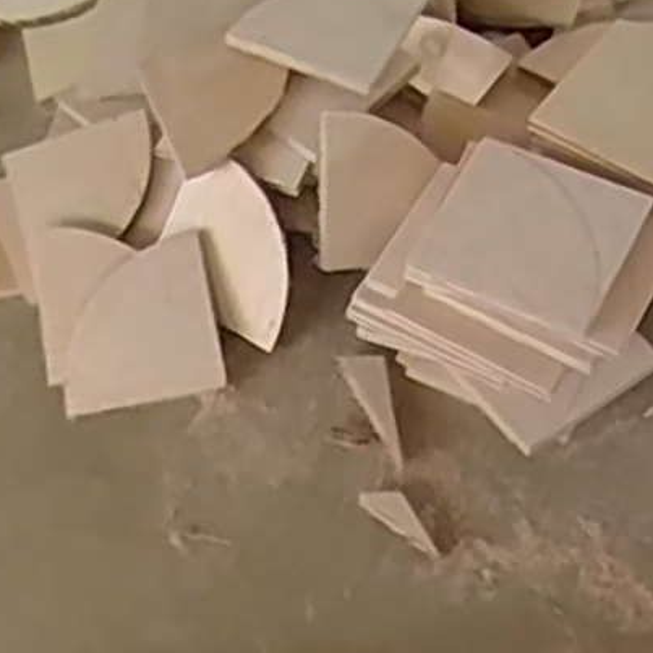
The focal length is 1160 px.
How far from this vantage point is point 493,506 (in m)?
0.667

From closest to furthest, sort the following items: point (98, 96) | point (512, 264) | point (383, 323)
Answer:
point (512, 264) → point (383, 323) → point (98, 96)

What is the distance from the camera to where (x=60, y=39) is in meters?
0.841

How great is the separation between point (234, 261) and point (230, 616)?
0.217 meters

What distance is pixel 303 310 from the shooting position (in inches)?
28.89

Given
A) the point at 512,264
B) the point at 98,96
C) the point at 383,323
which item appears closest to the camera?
the point at 512,264

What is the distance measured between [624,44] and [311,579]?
35.1cm

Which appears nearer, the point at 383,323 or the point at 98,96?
the point at 383,323

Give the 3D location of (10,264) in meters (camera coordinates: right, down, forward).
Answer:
(-0.203, -0.039, 0.742)

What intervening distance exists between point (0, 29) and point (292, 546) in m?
0.465

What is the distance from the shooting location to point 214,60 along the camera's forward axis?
74.5 centimetres

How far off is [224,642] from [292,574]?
53mm

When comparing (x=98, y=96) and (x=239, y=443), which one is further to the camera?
(x=98, y=96)

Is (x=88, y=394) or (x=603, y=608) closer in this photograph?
(x=603, y=608)

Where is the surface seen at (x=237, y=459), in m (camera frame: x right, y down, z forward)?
(-0.053, 0.079, 0.688)

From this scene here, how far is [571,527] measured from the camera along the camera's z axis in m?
0.658

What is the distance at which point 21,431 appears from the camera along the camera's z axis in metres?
0.697

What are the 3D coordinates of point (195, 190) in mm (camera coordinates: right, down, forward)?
(-81, -83, 713)

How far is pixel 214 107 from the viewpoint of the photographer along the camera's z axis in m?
0.726

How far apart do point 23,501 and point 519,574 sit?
0.941 ft

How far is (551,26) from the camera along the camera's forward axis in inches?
33.35

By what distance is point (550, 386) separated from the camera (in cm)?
62.5

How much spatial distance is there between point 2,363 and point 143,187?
0.472 feet
